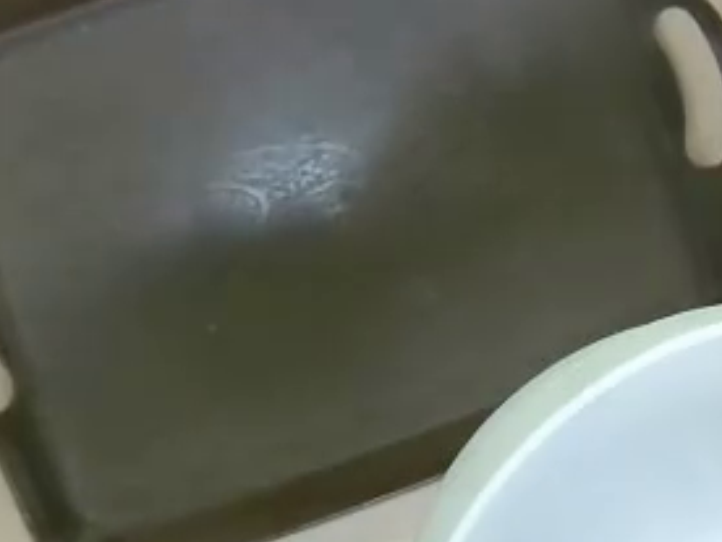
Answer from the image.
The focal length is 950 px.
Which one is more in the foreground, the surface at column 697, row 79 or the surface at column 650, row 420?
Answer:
the surface at column 650, row 420
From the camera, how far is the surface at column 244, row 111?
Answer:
Approximately 445 millimeters.
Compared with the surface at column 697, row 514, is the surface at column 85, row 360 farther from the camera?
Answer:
Yes.
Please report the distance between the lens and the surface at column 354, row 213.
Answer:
Close to 467 millimeters.
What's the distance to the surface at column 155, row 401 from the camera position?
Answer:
451 millimeters or so.
